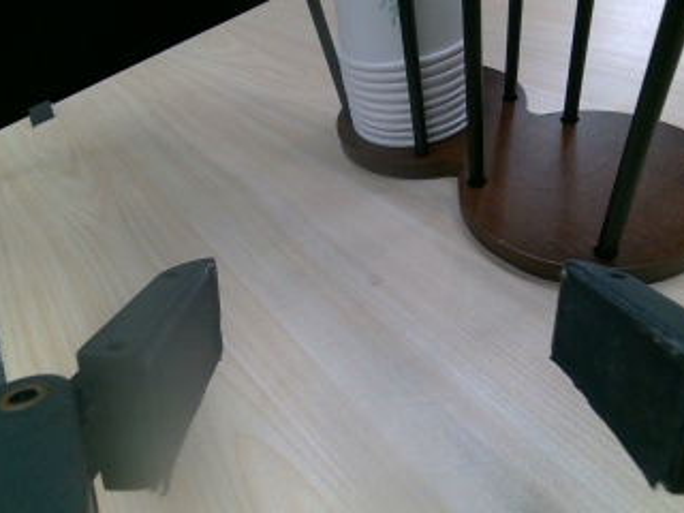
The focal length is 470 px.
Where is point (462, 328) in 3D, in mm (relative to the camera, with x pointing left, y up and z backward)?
(-45, -27, -173)

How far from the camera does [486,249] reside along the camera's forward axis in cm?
19.6

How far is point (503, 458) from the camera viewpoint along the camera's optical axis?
0.455 feet

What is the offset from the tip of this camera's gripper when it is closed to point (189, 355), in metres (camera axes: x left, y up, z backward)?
(0.037, -0.009, 0.029)

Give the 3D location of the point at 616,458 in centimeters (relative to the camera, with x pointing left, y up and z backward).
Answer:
(-7.9, -5.8, -13.2)

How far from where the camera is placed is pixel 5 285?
0.256 m

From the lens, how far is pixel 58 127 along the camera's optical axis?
1.315 ft

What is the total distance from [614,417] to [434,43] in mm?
176

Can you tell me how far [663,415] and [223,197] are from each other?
0.239 meters

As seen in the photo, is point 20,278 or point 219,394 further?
point 20,278

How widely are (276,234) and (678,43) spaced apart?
17.4 cm

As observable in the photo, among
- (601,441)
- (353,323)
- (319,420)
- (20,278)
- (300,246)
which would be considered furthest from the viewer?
(20,278)

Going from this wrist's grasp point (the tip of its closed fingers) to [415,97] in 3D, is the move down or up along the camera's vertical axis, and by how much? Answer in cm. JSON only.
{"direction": "up", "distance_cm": 8.1}

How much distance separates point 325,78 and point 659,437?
328 mm

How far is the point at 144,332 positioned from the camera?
7.1 centimetres

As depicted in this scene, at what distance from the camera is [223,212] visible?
0.848ft

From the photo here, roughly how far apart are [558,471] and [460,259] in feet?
0.291

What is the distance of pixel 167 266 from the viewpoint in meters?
0.237

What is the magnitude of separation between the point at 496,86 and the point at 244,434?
8.93 inches

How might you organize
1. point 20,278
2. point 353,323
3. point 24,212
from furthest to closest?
point 24,212, point 20,278, point 353,323

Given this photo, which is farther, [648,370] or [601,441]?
[601,441]

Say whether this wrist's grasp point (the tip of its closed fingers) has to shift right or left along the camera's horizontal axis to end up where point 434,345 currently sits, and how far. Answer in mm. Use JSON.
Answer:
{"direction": "right", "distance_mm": 25}

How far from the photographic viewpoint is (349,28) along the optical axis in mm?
214

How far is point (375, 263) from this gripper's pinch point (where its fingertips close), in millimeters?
94

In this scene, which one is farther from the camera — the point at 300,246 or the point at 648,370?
the point at 300,246

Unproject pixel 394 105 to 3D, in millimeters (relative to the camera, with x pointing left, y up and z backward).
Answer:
(-26, 73, -226)

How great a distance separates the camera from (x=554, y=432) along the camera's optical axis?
0.461 ft
